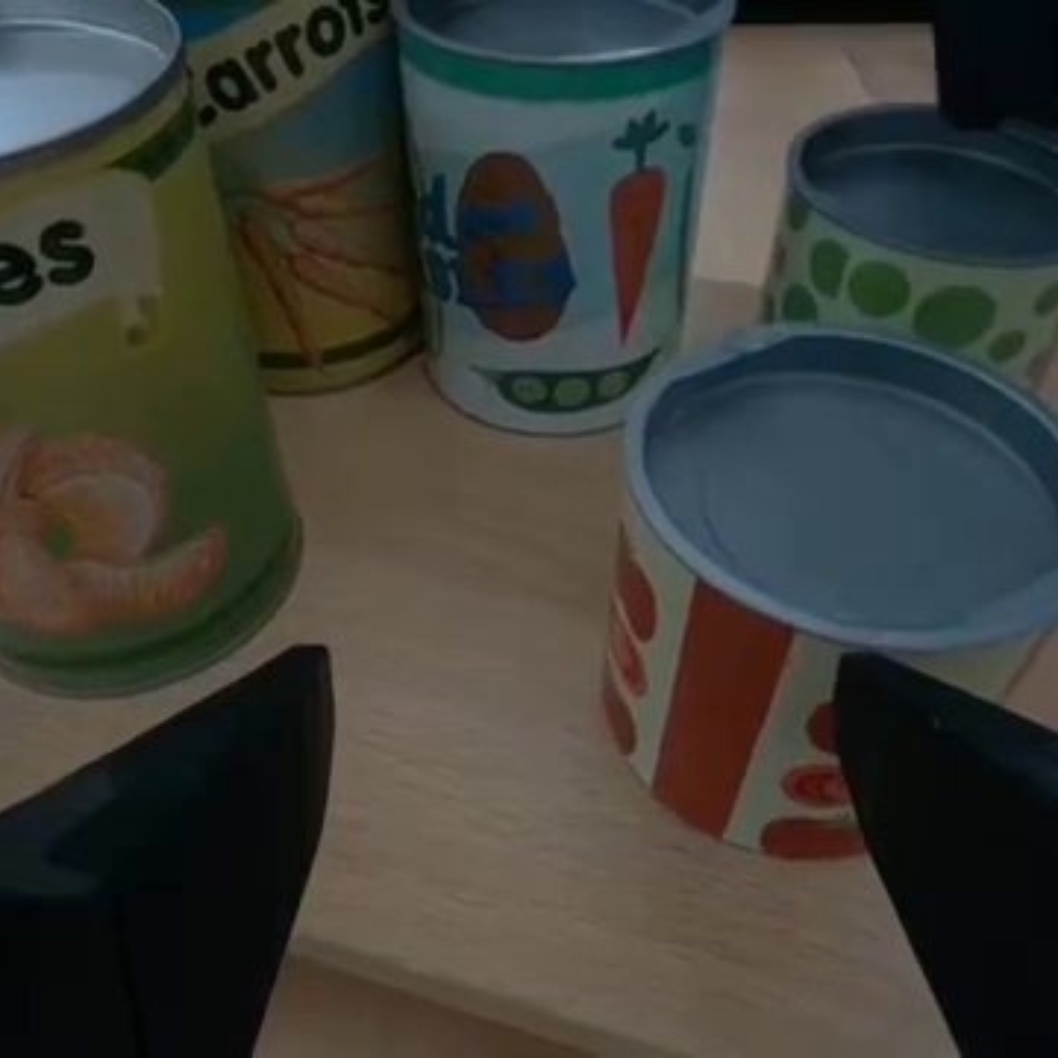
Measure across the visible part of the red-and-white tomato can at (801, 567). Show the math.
True span ≈ 8.1 cm
Edges: (626, 753), (986, 373)
Span in the image = sqrt((986 - 626)^2 + (753 - 373)^2) = 523 px
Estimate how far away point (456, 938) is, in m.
0.14
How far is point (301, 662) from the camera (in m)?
0.10
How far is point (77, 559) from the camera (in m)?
0.15
